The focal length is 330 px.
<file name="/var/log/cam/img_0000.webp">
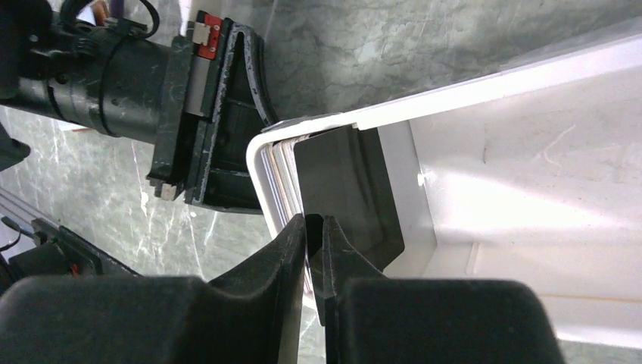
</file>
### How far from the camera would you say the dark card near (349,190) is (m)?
Approximately 0.146 m.

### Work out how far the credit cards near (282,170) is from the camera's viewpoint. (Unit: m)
Approximately 0.166 m.

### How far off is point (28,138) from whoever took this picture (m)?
Approximately 0.476 m.

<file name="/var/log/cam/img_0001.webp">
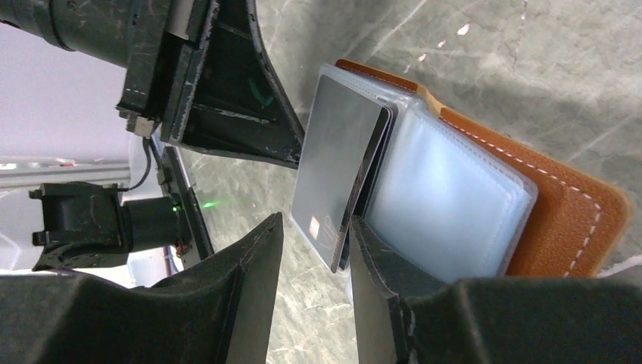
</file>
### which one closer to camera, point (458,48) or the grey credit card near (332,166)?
Point (458,48).

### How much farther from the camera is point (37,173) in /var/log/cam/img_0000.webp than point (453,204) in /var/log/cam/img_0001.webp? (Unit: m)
0.391 m.

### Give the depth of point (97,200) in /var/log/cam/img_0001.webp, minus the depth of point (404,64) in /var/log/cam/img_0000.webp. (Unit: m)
0.171 m.

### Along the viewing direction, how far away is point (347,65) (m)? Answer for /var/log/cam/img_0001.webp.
Approximately 0.180 m.

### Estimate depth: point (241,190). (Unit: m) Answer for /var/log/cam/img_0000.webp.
Approximately 0.194 m.

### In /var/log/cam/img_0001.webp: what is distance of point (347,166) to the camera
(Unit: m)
Approximately 0.148 m.

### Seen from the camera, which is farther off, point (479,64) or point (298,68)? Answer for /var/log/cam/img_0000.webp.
Point (298,68).

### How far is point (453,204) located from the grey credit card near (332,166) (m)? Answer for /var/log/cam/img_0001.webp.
Approximately 0.065 m.

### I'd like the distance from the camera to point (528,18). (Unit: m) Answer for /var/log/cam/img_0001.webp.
Approximately 0.116 m.

